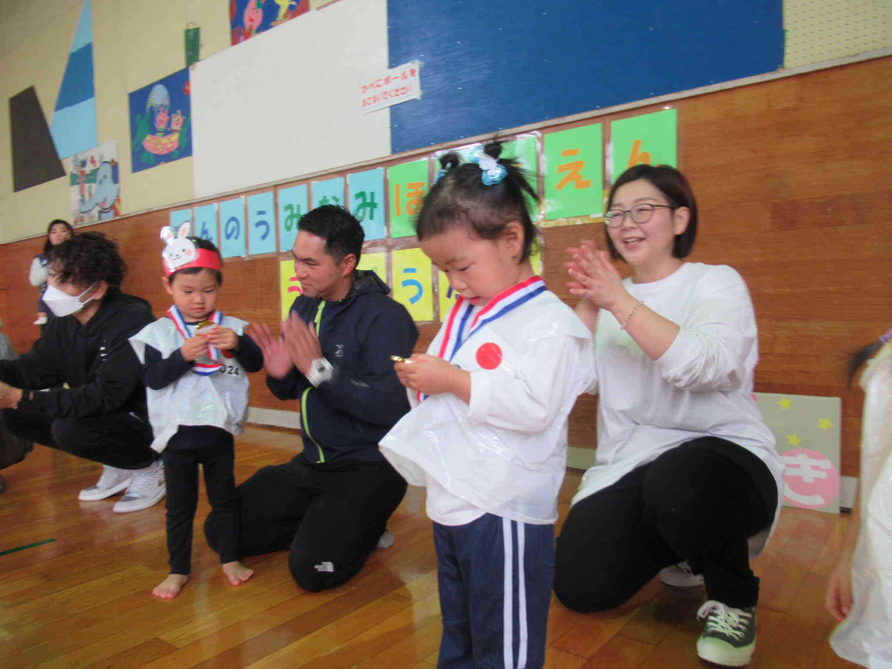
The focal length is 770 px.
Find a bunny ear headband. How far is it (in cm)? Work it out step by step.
Location: (186, 251)
Endpoints: (161, 238), (222, 268)
Span in the image = √((222 - 161)² + (268 - 238)²) = 68 px
Physical span ≈ 16.5 cm
Distance from the camera = focal length × physical span / span in the image = 770 × 16.5 / 68 = 186.8 cm
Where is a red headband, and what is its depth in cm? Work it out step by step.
Location: (198, 261)
Endpoints: (164, 268), (219, 258)
Span in the image = √((219 - 164)² + (268 - 258)²) = 56 px
Physical span ≈ 13.9 cm
Distance from the camera = focal length × physical span / span in the image = 770 × 13.9 / 56 = 191.1 cm
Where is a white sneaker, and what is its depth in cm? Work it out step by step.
Location: (107, 484)
Endpoints: (79, 498), (131, 471)
Span in the image = √((131 - 79)² + (498 - 471)²) = 59 px
Physical span ≈ 19.6 cm
Distance from the camera = focal length × physical span / span in the image = 770 × 19.6 / 59 = 255.8 cm
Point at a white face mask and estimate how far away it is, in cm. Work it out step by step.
Location: (64, 301)
Endpoints: (44, 300), (89, 301)
Span in the image = √((89 - 44)² + (301 - 300)²) = 45 px
Physical span ≈ 13.3 cm
Distance from the camera = focal length × physical span / span in the image = 770 × 13.3 / 45 = 227.6 cm
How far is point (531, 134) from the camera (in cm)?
263.6
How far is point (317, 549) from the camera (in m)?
1.805
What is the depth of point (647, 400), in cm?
166.4
